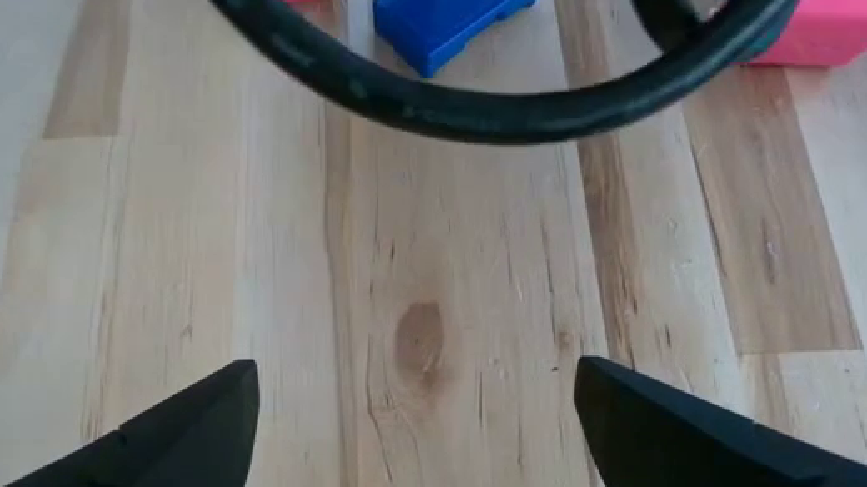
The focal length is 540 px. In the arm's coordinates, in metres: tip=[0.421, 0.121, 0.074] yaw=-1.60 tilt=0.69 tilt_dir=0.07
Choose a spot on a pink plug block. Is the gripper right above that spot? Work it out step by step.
Pink plug block: pixel (846, 15)
Going straight down, the gripper lands at: (427, 416)
Offset right in the picture: about 0.151 m
Offset up in the picture: about 0.134 m
Picture right, in the arm's axes = (cos(yaw), sin(yaw)) = (cos(-1.60), sin(-1.60)) = (-0.029, -1.000)
Picture up, in the arm's axes = (-sin(yaw), cos(yaw)) = (1.000, -0.029)
Move = offset right * picture right + offset up * picture up = 0.151 * (-0.029, -1.000) + 0.134 * (1.000, -0.029) = (0.130, -0.155) m
Goal = tip + move = (0.421, 0.121) + (0.130, -0.155) = (0.551, -0.034) m
Length of the move = sqrt(0.130^2 + (-0.155)^2) = 0.202 m
Lined up (within 0.02 m)? 0.202 >= 0.02, so no
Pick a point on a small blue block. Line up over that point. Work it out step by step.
Small blue block: pixel (430, 17)
Going straight down, the gripper lands at: (427, 416)
Offset right in the picture: about 0.006 m
Offset up in the picture: about 0.149 m
Picture right, in the arm's axes = (cos(yaw), sin(yaw)) = (cos(-1.60), sin(-1.60)) = (-0.029, -1.000)
Picture up, in the arm's axes = (-sin(yaw), cos(yaw)) = (1.000, -0.029)
Move = offset right * picture right + offset up * picture up = 0.006 * (-0.029, -1.000) + 0.149 * (1.000, -0.029) = (0.149, -0.010) m
Goal = tip + move = (0.421, 0.121) + (0.149, -0.010) = (0.570, 0.111) m
Length of the move = sqrt(0.149^2 + (-0.010)^2) = 0.149 m
Already lined up (within 0.02 m)? 0.149 >= 0.02, so no
